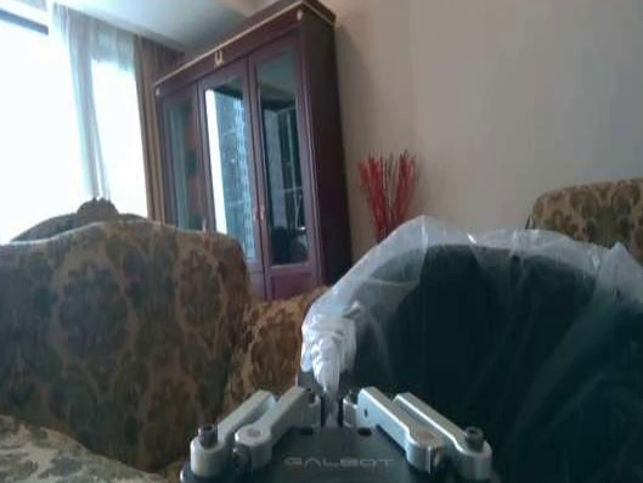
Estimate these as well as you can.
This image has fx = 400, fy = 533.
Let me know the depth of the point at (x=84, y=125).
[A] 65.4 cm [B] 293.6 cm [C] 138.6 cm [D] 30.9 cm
B
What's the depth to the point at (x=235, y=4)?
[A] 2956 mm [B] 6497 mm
A
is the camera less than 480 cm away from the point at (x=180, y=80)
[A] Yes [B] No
A
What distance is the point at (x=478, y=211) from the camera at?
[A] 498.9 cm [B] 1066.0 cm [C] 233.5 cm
C
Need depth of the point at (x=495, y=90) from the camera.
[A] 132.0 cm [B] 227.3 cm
B
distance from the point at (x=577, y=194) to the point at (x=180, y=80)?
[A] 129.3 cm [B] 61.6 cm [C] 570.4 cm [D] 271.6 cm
D
